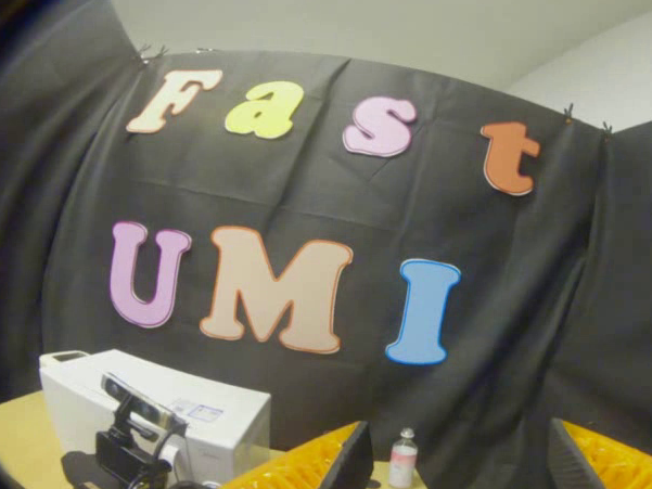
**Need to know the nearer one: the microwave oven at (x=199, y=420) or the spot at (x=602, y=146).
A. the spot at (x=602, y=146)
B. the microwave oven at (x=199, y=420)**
B. the microwave oven at (x=199, y=420)

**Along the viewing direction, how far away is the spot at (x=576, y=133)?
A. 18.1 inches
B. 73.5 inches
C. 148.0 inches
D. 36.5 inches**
D. 36.5 inches

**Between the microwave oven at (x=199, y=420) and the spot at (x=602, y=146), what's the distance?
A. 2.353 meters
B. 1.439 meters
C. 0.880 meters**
B. 1.439 meters

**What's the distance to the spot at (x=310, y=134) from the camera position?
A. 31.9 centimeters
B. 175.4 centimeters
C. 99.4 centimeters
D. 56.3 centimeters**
C. 99.4 centimeters

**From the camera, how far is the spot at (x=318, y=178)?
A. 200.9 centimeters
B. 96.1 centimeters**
B. 96.1 centimeters

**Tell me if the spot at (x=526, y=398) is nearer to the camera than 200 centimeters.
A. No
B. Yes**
B. Yes

